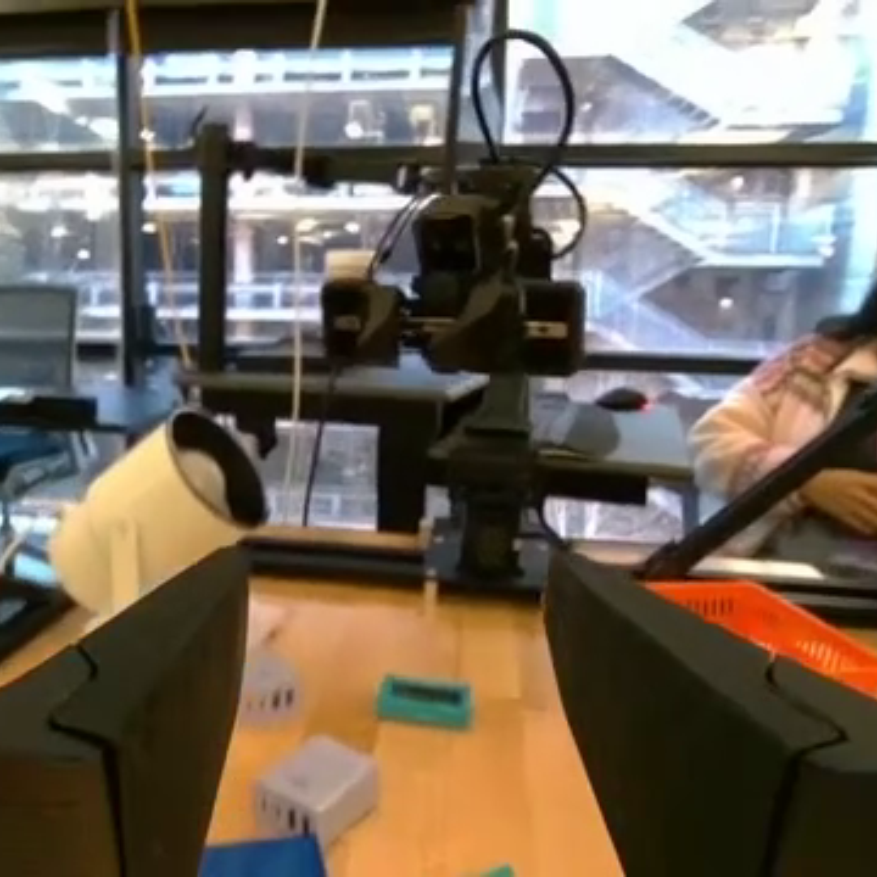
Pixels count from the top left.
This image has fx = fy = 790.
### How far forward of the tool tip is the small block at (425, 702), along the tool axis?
It's 0.342 meters.

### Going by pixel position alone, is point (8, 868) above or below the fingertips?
Point (8, 868) appears below the fingertips in the image.

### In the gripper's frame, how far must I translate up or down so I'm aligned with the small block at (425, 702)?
It's 0.286 meters down in the gripper's frame.

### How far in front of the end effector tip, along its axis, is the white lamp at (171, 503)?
The white lamp at (171, 503): 0.341 meters.

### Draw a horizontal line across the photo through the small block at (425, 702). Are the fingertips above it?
Yes.

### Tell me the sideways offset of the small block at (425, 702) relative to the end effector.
Close to 0.058 meters to the right.

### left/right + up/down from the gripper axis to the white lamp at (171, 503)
Move the gripper 0.102 meters to the left and 0.140 meters down.

